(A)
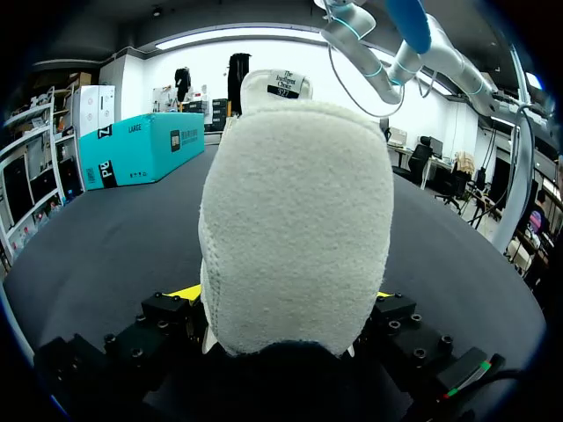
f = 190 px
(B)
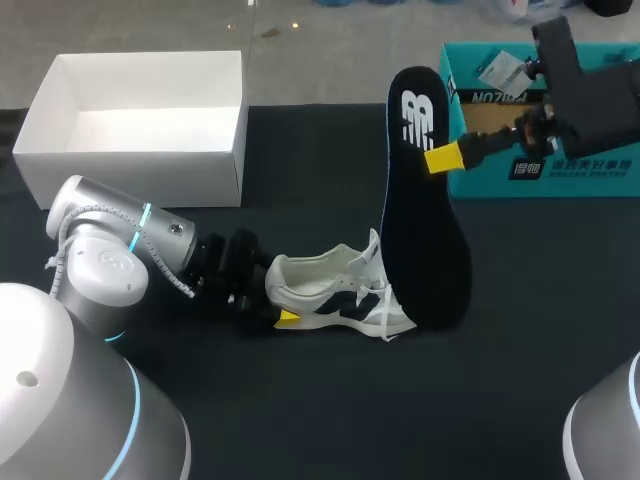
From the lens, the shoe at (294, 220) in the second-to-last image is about 0.04 meters away.
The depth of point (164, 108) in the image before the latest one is 2.48 meters.
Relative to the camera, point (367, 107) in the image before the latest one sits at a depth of 2.72 meters.
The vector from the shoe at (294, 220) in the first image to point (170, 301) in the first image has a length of 0.07 meters.
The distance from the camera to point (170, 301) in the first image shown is 0.06 meters.
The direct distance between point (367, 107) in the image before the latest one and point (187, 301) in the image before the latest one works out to 3.72 meters.
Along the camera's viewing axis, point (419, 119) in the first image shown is 2.74 meters out.
